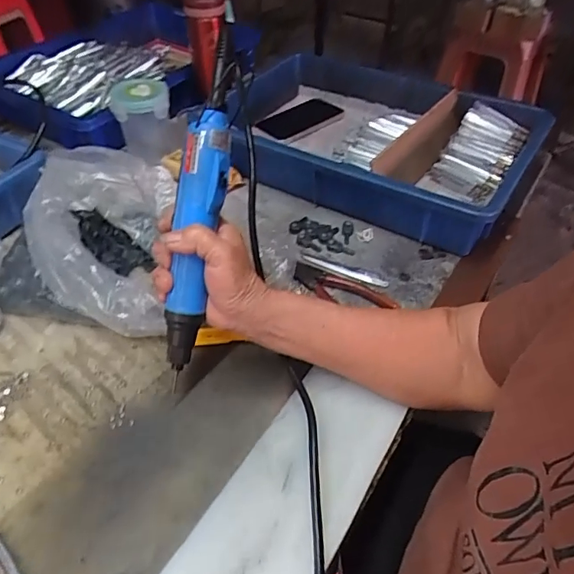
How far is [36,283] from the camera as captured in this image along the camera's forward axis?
1.606ft

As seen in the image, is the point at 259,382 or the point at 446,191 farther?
the point at 446,191

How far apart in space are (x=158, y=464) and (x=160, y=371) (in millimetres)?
91

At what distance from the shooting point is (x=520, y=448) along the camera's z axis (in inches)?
10.85

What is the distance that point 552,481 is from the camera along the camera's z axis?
250mm

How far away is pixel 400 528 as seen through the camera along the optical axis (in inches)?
17.07

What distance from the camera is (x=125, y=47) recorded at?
2.590 feet

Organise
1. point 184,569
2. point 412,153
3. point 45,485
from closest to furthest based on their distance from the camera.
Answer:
point 184,569 < point 45,485 < point 412,153

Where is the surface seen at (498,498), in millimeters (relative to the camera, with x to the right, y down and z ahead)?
(120, 120, 276)

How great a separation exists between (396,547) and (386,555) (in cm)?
1.1

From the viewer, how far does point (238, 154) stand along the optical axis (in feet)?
2.064

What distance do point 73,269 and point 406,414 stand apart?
1.101ft

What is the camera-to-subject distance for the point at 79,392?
446 mm

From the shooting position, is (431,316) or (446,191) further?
(446,191)

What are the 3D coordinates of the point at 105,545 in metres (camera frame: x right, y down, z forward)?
(-0.133, 0.188, 0.355)

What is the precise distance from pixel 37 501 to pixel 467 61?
4.990 feet

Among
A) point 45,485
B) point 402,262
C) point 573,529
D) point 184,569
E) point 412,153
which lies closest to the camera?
point 573,529

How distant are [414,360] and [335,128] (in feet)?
1.504

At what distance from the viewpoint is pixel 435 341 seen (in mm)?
388

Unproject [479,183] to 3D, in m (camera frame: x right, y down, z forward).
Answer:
(0.247, -0.133, 0.623)

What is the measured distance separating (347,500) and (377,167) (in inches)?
13.97

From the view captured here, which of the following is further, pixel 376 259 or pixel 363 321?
pixel 376 259

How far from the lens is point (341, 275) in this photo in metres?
0.537
